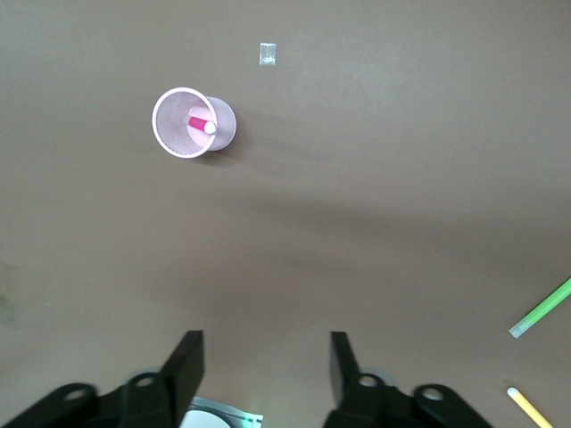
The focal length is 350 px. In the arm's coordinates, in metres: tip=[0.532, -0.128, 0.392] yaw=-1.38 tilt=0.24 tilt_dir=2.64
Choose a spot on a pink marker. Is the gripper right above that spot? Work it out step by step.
Pink marker: at (207, 127)
Where the gripper would land: (321, 188)
Offset right in the picture ≈ -0.136 m
Offset up in the picture ≈ 0.099 m
Picture right, in the arm's axes = (cos(yaw), sin(yaw)) = (cos(-1.38), sin(-1.38)) = (0.190, -0.982)
Picture up, in the arm's axes = (-sin(yaw), cos(yaw)) = (0.982, 0.190)
Move = offset right × picture right + offset up × picture up = -0.136 × (0.190, -0.982) + 0.099 × (0.982, 0.190) = (0.071, 0.152) m
Goal = tip + move = (0.532, -0.128) + (0.071, 0.152) = (0.603, 0.024) m
Length of the move = √(0.071² + 0.152²) = 0.168 m
Lined up (within 0.02 m)? 0.168 ≥ 0.02, so no
